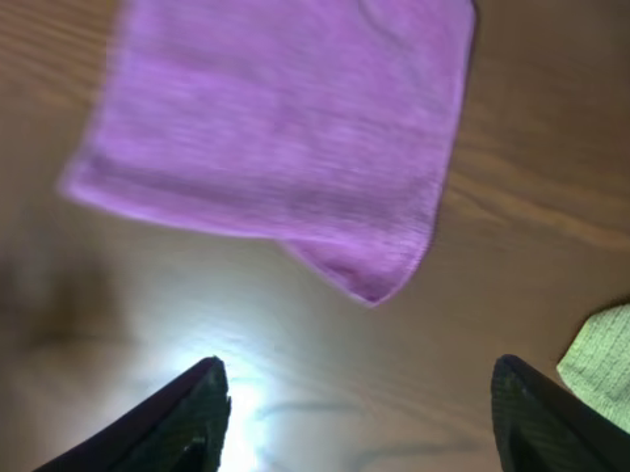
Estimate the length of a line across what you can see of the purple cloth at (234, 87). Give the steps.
True size: about 30.1 cm
Edges: (117, 46), (446, 161)
Size in the image = sqrt((446 - 117)^2 + (161 - 46)^2) = 349 px
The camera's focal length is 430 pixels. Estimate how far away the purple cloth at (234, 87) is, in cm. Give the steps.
Distance from the camera = focal length * true size / size in the image = 430 * 30.1 / 349 = 37.1 cm
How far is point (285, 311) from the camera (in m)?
0.358
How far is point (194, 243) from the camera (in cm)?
36.2
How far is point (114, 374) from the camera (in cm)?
36.5
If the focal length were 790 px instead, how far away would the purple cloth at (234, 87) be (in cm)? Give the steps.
Distance from the camera = focal length * true size / size in the image = 790 * 30.1 / 349 = 68.1 cm
